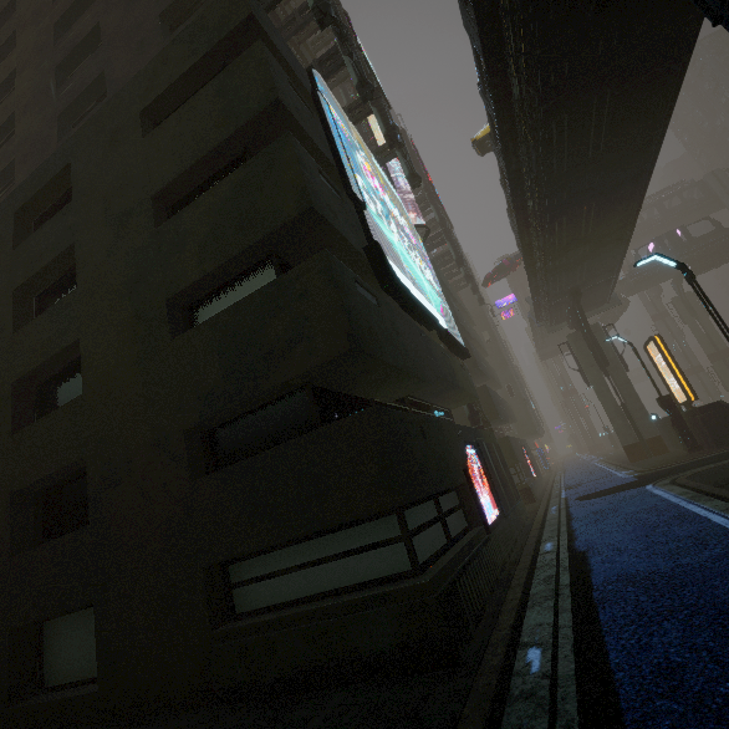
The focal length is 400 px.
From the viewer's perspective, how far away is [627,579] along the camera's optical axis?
242 inches

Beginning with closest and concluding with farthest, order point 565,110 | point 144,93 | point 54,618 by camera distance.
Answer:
point 54,618
point 144,93
point 565,110

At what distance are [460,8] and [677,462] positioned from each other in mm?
20171

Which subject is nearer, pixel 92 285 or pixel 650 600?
pixel 650 600

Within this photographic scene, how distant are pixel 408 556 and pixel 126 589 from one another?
18.7 ft

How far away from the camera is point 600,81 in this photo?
11047mm

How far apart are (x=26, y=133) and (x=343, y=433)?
2097 cm

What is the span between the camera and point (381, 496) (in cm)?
583

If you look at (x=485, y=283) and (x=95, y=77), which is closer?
(x=95, y=77)

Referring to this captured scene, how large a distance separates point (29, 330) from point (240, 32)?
9634 millimetres

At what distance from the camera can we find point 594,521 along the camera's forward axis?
11119 millimetres

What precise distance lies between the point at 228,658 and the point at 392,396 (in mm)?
6104

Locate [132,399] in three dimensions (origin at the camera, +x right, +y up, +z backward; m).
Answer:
(-5.01, -0.77, -8.69)

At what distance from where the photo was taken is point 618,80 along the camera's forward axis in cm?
1118

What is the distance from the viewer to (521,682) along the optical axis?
4.28m

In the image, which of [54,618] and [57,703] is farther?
[54,618]

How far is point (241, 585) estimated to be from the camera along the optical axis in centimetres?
706

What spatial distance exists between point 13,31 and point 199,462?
88.0 feet

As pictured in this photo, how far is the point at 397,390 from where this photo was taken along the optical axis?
971cm

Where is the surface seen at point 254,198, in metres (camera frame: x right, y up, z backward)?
(-2.26, 3.41, -8.20)

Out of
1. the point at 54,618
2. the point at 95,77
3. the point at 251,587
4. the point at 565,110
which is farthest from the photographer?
the point at 95,77

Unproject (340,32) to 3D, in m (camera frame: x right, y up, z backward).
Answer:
(-0.76, 10.52, -12.58)

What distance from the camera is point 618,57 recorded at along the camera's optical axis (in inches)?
414
